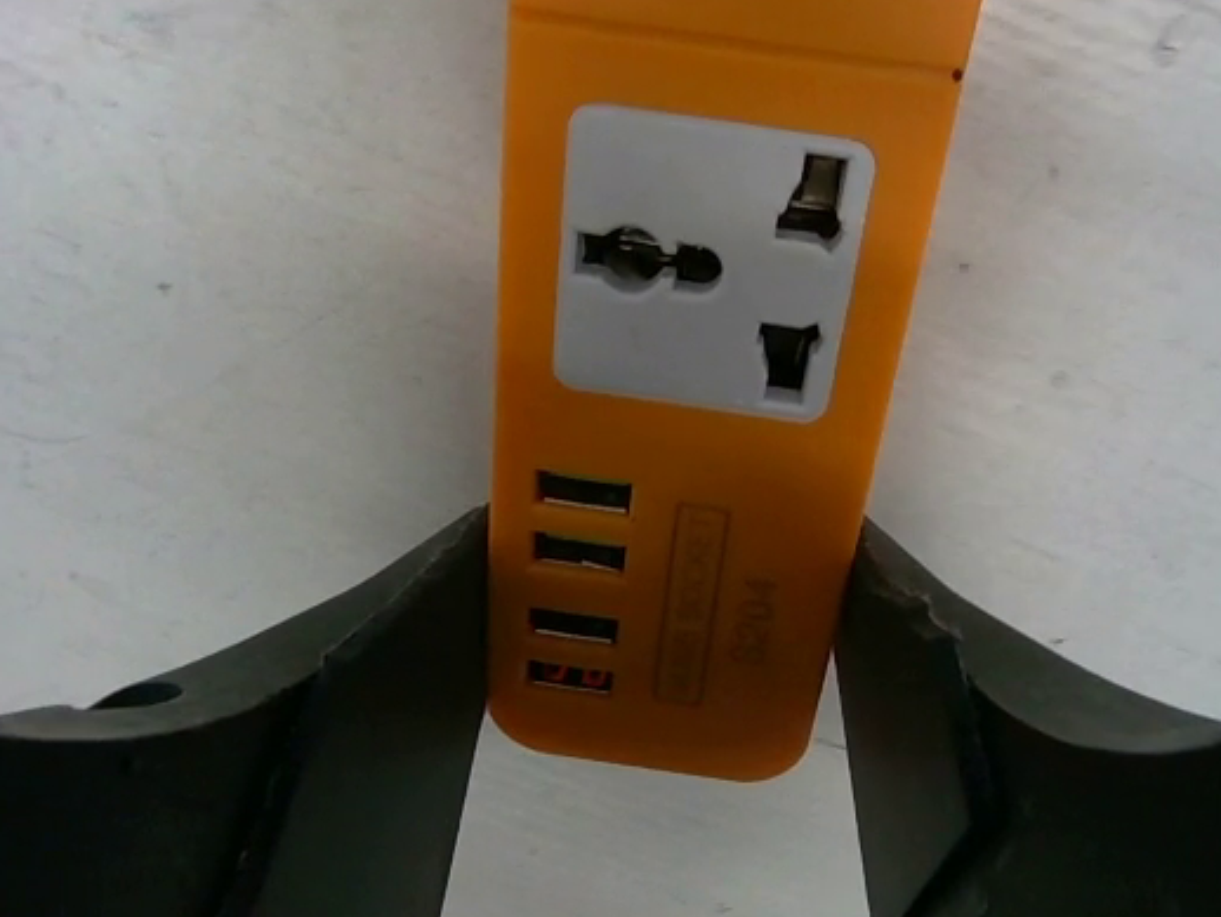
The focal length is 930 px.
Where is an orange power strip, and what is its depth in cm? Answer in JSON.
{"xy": [743, 38], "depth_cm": 9.5}
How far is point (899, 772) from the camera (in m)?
0.096
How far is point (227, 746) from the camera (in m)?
0.063
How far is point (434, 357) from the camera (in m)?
0.147
